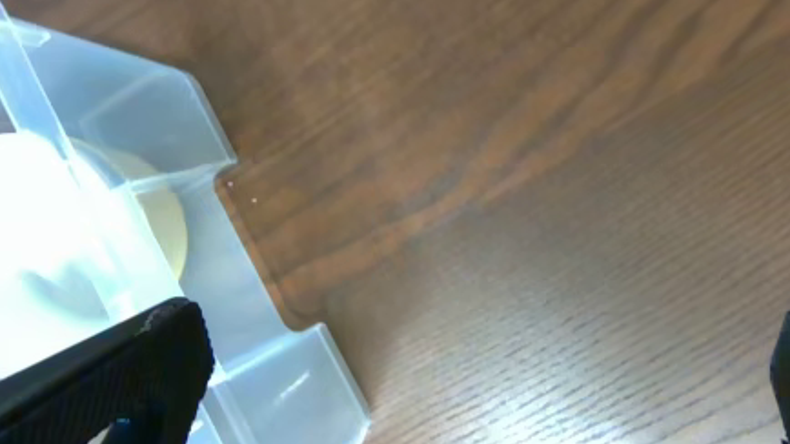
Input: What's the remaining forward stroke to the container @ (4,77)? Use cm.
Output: ~12.6 cm
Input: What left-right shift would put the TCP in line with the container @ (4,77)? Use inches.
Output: left: 6.8 in
